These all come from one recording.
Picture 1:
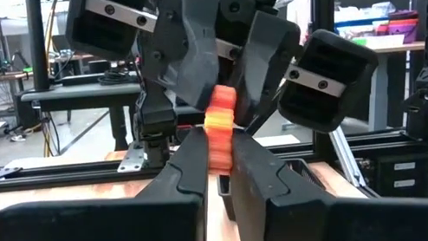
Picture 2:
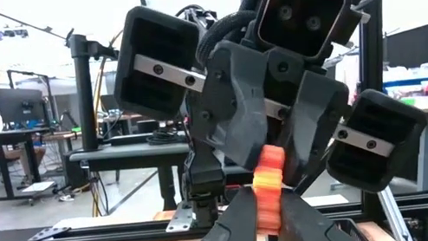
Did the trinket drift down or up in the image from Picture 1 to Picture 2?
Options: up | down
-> down
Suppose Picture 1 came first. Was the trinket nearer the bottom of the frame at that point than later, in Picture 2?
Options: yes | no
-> no
